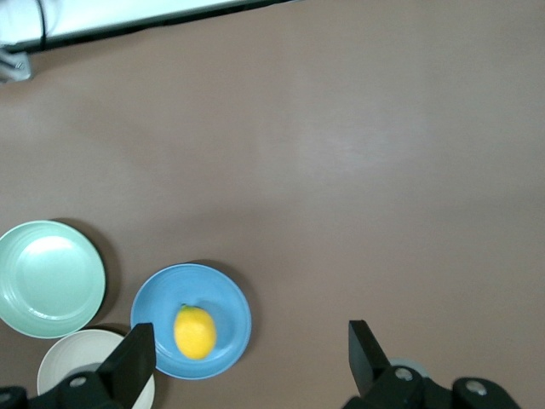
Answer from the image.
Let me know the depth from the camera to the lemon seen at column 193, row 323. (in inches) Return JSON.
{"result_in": 20.1}
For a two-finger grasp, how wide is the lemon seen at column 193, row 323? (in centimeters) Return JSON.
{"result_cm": 6.4}
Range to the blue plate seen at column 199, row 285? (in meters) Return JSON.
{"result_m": 0.557}
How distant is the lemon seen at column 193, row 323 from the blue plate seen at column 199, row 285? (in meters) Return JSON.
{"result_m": 0.067}
